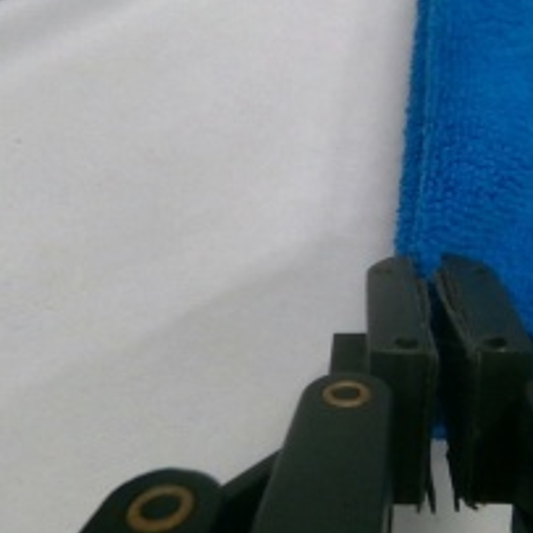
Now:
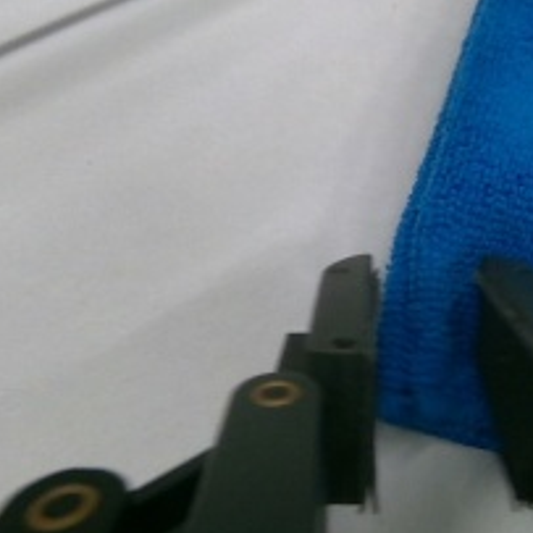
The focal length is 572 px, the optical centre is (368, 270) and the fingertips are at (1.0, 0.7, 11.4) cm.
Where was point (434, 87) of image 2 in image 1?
[397, 77]
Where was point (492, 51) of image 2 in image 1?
[455, 41]
